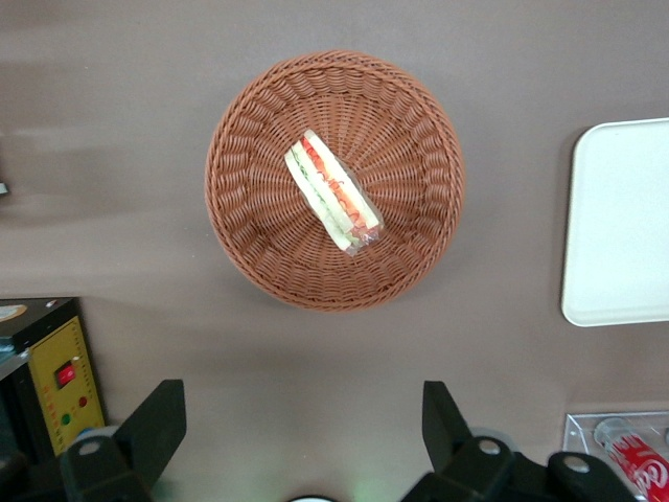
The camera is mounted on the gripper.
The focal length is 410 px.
As the crow flies, the yellow panel at (58, 382) to the cream tray at (621, 220) is 74.2 centimetres.
The distance of the sandwich at (335, 191) from the round reddish-brown wicker basket at (239, 224) is about 14.3 centimetres.
The image puts the sandwich at (335, 191) at a depth of 41.4 centimetres.
Along the camera's viewing axis, the surface at (556, 206) is 51.2 centimetres out.
